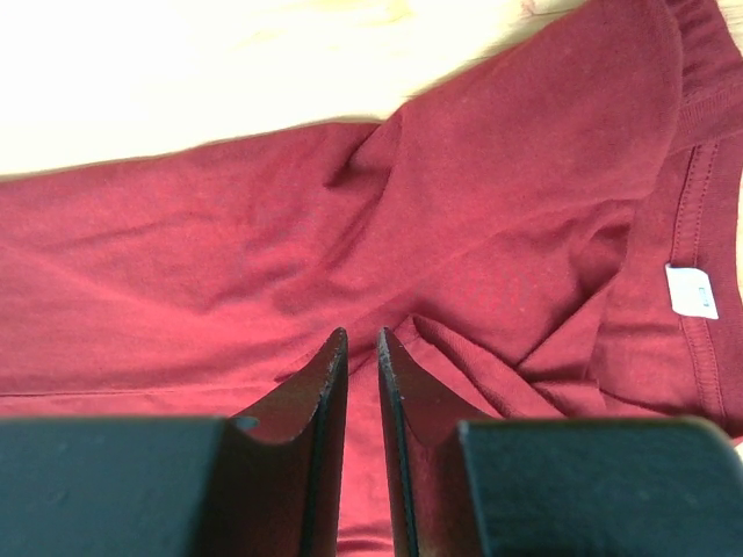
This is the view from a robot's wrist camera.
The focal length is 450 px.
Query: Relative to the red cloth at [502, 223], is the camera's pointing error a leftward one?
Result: yes
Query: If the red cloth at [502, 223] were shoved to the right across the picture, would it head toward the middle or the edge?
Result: the edge
